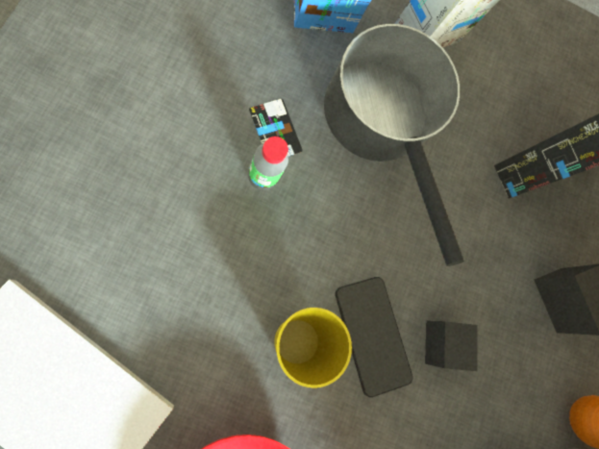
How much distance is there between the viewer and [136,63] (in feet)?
2.144

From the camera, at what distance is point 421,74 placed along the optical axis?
710mm

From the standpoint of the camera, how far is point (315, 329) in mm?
629

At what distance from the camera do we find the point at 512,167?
2.315 feet

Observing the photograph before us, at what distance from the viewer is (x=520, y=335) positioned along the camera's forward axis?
0.701 metres

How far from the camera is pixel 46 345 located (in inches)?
21.53

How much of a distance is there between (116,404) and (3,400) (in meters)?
0.123

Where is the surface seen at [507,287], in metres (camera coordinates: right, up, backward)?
(0.309, -0.094, -0.710)

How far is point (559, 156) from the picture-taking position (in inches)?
24.44

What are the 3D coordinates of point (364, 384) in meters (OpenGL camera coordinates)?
(0.087, -0.211, -0.632)

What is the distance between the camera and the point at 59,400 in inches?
21.25

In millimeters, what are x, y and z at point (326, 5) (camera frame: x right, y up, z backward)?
(39, 315, -664)

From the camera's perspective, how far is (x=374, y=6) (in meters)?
0.752

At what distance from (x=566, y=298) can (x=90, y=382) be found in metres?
0.636
